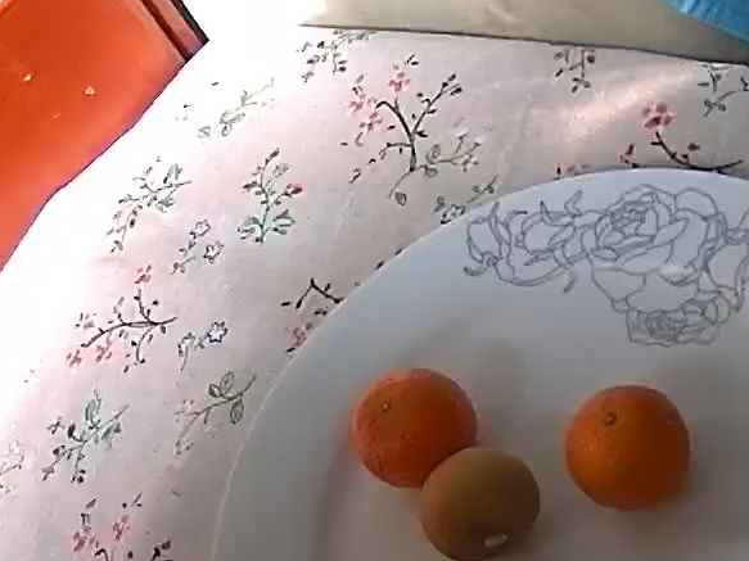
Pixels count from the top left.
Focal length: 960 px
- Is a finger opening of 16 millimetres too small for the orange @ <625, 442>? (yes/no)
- Yes.
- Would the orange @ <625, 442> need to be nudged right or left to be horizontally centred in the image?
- Left.
